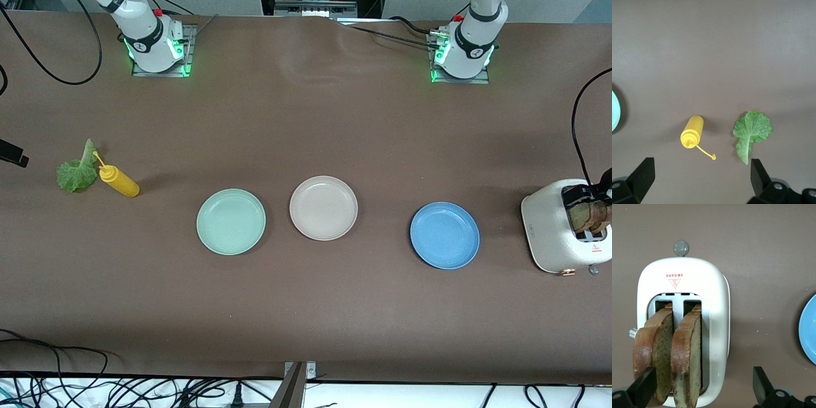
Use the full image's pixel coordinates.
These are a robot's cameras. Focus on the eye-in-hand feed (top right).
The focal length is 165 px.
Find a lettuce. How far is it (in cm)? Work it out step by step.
Pixel: (751, 134)
Edge pixels: (736, 150), (763, 114)
Size in pixels = sqrt((763 - 736)^2 + (150 - 114)^2) = 45 px
Physical size: about 14.4 cm
Depth = focal length * physical size / size in pixels = 165 * 14.4 / 45 = 52.8 cm
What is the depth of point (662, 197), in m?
0.594
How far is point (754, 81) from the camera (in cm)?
50.3
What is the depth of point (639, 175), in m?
0.119
